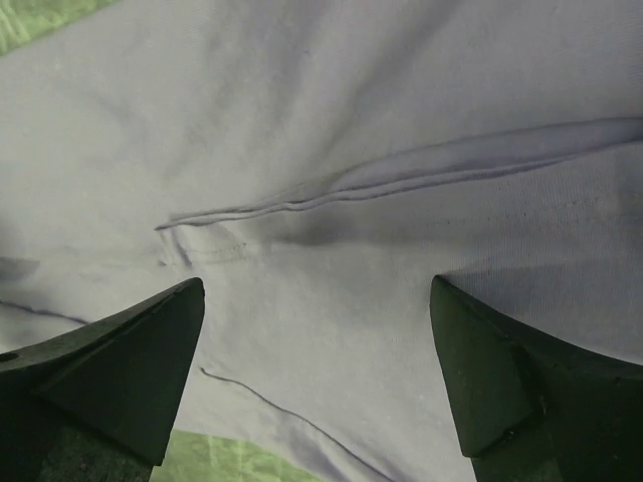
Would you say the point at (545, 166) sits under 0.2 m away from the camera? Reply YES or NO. YES
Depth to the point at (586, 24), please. 0.096 m
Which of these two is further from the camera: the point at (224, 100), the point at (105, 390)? the point at (224, 100)
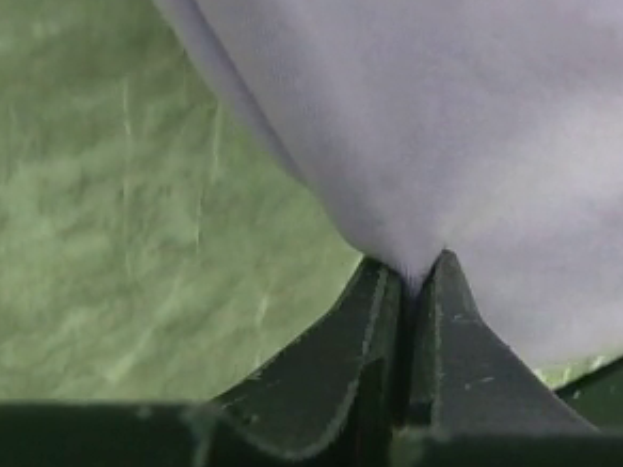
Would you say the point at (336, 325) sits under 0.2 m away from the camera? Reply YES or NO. YES
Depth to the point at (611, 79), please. 0.211 m
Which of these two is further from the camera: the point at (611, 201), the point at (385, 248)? the point at (611, 201)
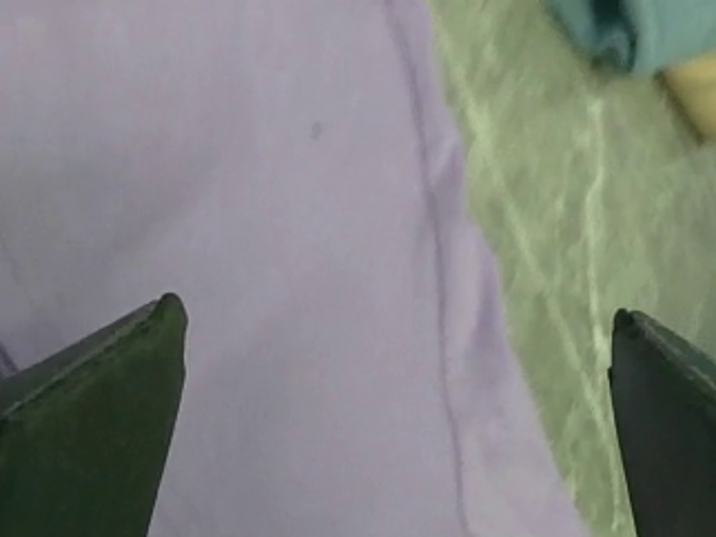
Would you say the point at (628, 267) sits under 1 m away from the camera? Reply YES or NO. YES
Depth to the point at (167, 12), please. 0.249 m
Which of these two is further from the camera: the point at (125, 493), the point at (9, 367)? the point at (9, 367)
